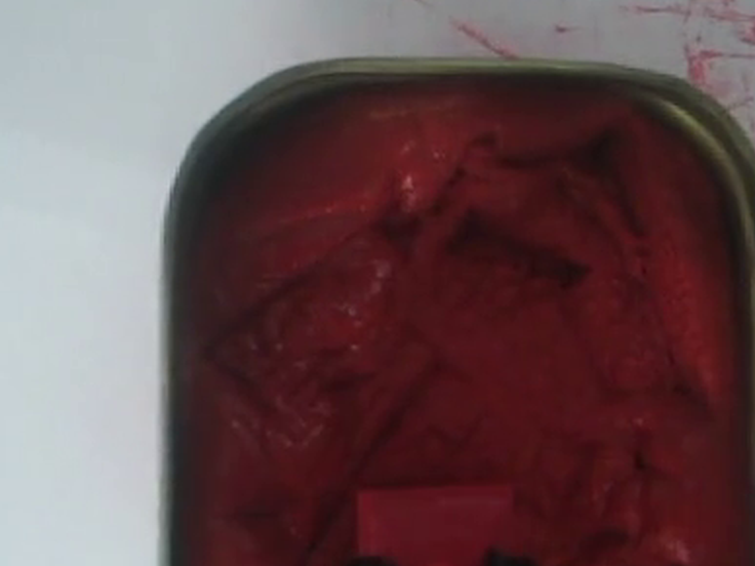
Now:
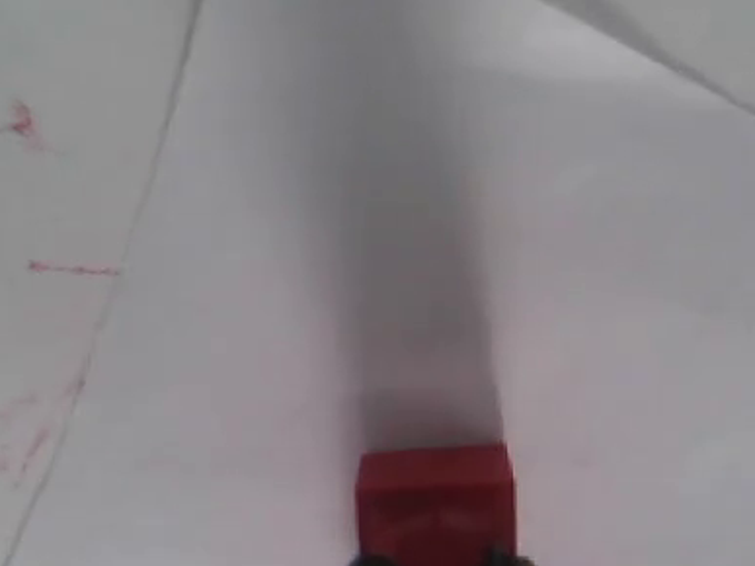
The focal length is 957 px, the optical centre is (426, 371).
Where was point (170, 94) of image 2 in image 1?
out of view
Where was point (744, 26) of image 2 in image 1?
out of view
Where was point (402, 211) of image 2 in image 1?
out of view
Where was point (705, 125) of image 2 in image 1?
out of view
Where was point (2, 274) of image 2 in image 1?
out of view
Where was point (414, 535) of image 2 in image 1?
moved
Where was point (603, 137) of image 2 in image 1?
out of view
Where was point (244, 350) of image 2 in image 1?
out of view
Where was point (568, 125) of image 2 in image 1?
out of view
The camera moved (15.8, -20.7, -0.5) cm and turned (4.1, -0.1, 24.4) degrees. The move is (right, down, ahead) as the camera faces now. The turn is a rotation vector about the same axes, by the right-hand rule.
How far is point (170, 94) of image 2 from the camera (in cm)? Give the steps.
Same point in image 1: out of view, so can't triangulate
Estimated depth ≈ 12.7 cm
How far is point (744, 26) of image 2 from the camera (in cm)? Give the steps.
Same point in image 1: out of view, so can't triangulate
Estimated depth ≈ 12.7 cm
